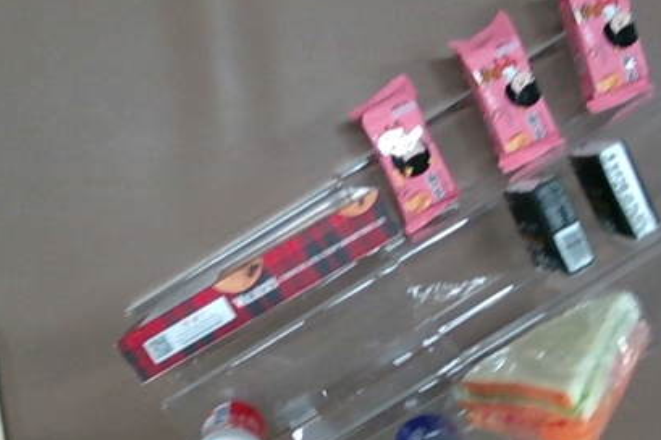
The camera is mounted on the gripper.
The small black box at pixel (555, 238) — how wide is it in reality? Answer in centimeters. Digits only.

4.5

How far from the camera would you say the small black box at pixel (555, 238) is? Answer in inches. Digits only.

18.0

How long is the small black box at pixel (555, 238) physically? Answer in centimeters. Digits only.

7.7

